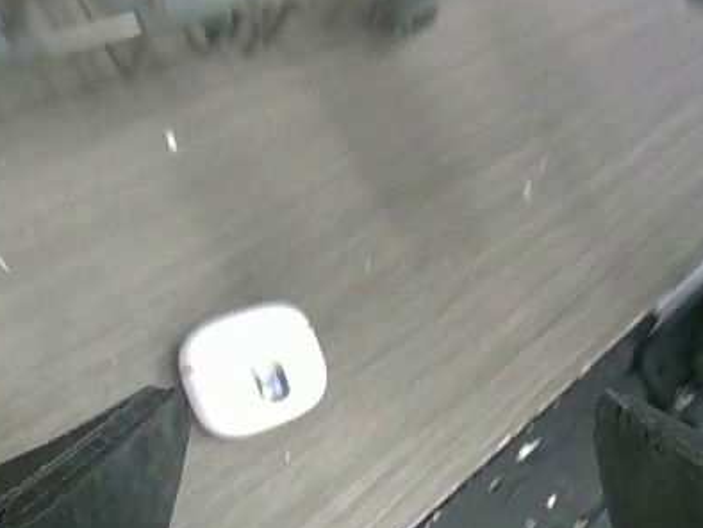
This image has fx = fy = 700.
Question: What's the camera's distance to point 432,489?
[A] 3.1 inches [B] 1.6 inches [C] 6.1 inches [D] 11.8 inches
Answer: D

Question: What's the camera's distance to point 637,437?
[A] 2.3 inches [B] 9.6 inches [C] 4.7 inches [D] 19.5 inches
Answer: C

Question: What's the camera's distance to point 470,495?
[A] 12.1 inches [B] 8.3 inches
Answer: A

